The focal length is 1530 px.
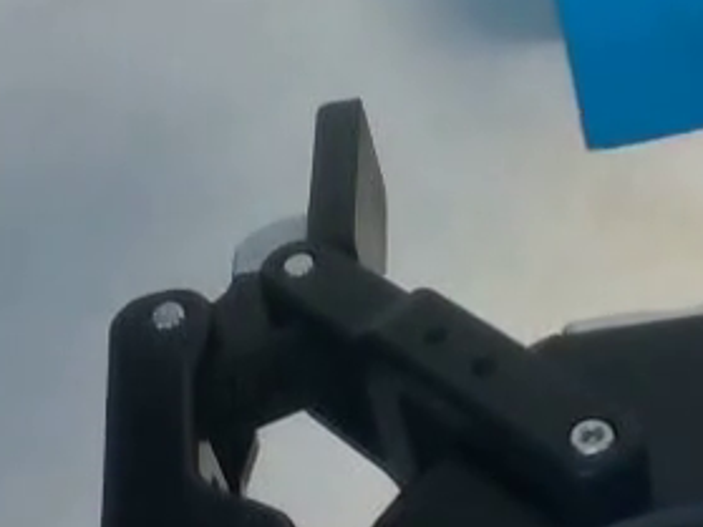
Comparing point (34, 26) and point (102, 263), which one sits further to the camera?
point (102, 263)

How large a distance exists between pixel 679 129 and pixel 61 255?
153 mm

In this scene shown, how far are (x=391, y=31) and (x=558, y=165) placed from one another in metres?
0.049

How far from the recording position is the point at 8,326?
373 millimetres

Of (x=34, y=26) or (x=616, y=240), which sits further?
(x=616, y=240)

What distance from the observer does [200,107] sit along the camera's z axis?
337 mm

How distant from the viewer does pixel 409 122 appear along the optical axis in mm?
337

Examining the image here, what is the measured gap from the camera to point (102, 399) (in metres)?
0.386

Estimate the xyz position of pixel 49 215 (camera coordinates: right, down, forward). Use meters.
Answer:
(-0.068, -0.011, 0.355)

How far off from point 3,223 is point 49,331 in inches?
1.23

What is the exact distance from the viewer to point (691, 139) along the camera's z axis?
335 mm

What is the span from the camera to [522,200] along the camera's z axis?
1.135ft

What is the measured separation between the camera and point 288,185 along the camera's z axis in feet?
1.139

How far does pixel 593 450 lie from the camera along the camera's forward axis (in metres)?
0.133

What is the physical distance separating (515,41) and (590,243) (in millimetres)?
54

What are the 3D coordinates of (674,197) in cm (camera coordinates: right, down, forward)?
(7.3, -1.5, 34.3)

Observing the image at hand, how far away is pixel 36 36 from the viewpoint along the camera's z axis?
33.0 cm

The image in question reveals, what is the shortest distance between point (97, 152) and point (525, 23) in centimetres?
9.9

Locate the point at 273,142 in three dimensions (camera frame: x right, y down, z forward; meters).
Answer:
(-0.017, -0.027, 0.341)

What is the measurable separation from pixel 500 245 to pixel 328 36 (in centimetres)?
6.5
